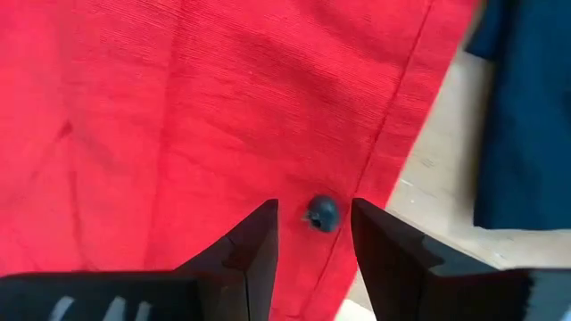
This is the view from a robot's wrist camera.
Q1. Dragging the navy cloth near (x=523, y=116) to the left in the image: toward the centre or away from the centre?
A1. toward the centre

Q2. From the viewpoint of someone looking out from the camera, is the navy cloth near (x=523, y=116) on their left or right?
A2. right

